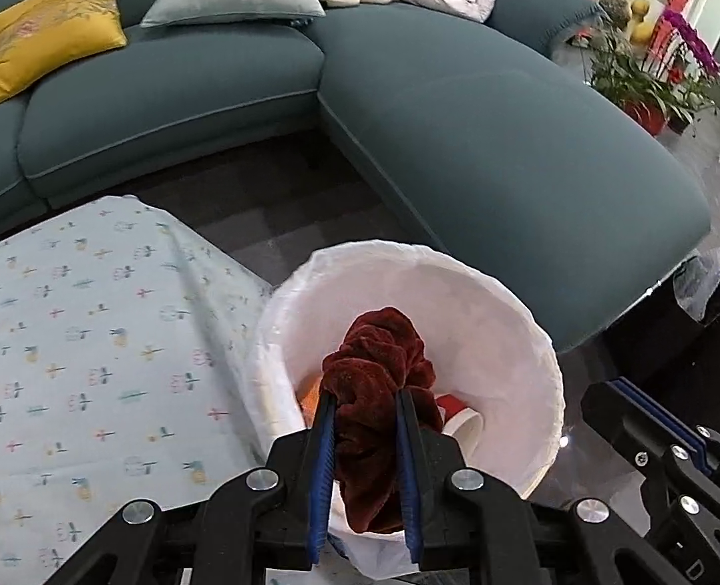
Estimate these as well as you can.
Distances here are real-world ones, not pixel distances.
How far is it from pixel column 26, row 445 over to pixel column 412, row 360?
Answer:
~32.3 cm
Pixel column 579, row 400 and the white liner at pixel column 496, row 288: which of them is farther from the lens?
Answer:
pixel column 579, row 400
farther from camera: the dark red velvet scrunchie at pixel column 382, row 347 or pixel column 527, row 455?
Answer:
pixel column 527, row 455
